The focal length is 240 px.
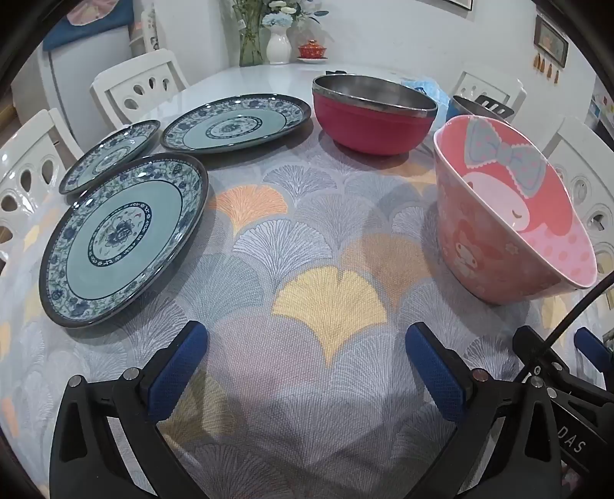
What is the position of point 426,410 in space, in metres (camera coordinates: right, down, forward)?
(0.058, 0.074, 0.083)

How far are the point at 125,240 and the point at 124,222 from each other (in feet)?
0.081

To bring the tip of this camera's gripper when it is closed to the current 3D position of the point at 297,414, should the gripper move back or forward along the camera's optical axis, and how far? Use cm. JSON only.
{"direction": "back", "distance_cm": 4.4}

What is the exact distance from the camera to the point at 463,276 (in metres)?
0.120

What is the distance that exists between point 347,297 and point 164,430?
11.9 cm

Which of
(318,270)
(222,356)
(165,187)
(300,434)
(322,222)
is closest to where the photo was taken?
(300,434)

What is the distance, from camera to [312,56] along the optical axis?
62.4 centimetres

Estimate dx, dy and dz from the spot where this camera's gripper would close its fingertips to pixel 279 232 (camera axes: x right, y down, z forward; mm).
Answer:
(-15, -49, 16)

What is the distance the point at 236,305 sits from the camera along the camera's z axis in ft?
0.384

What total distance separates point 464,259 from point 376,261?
0.177 feet

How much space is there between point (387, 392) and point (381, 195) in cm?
13.5

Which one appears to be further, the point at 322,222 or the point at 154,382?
the point at 322,222

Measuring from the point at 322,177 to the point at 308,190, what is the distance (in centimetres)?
2.1

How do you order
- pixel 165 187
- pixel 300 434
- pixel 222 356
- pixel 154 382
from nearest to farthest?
pixel 154 382 → pixel 300 434 → pixel 222 356 → pixel 165 187

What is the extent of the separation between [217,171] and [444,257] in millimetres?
193

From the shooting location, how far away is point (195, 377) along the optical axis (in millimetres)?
94

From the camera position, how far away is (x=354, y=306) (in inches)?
4.62

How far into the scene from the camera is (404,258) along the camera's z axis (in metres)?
0.135

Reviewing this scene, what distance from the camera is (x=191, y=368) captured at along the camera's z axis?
0.086 metres

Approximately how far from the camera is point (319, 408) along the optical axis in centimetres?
8.8

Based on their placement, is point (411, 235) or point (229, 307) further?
point (411, 235)

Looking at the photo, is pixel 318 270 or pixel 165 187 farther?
pixel 165 187

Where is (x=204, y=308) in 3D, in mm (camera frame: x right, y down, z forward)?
(-53, 28, 115)

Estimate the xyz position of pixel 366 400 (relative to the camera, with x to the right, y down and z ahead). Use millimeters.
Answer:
(28, 65, 90)

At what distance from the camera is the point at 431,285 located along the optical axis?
0.124 m

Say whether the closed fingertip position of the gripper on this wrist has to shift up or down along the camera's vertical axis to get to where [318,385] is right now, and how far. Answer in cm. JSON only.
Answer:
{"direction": "down", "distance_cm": 2.3}

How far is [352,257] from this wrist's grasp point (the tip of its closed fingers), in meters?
0.044
